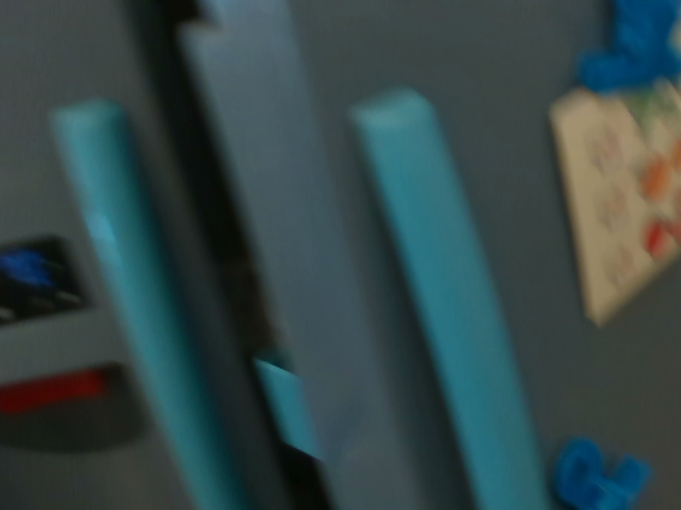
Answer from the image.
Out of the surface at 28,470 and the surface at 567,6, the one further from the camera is the surface at 28,470.
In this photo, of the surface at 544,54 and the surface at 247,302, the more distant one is the surface at 247,302.
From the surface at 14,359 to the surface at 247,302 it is 83 mm.
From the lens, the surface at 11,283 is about 313 mm away.
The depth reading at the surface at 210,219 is 316 mm.
